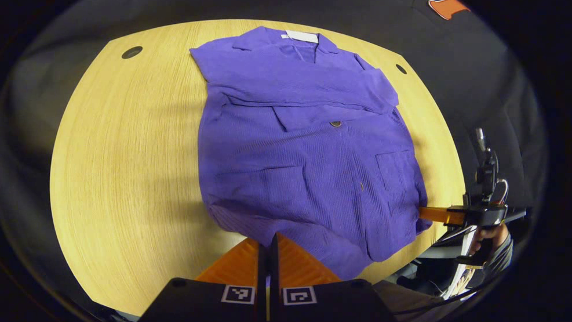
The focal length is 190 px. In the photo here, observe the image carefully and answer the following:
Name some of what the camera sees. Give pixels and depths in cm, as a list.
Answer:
- wooden desk [128, 170]: 20.3 cm
- purple shirt [302, 147]: 28.5 cm

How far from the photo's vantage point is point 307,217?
0.250m

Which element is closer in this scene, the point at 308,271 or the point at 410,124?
the point at 308,271

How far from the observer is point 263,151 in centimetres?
26.7

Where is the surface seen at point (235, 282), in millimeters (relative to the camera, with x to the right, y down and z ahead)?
(-24, 71, 73)

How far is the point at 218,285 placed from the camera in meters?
0.064

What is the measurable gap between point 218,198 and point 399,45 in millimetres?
939

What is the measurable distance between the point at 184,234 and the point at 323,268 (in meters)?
0.197

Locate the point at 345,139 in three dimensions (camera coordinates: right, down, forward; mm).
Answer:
(105, -43, 314)

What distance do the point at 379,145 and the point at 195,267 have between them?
39.4 cm

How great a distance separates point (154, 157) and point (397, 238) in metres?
0.449

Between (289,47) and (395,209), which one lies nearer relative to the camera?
(395,209)

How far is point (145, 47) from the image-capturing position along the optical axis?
281 mm

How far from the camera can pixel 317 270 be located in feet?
0.290

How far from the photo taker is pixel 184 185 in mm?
224

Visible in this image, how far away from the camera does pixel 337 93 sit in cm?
34.4

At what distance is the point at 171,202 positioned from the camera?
21.1 centimetres

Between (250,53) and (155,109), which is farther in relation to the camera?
(250,53)
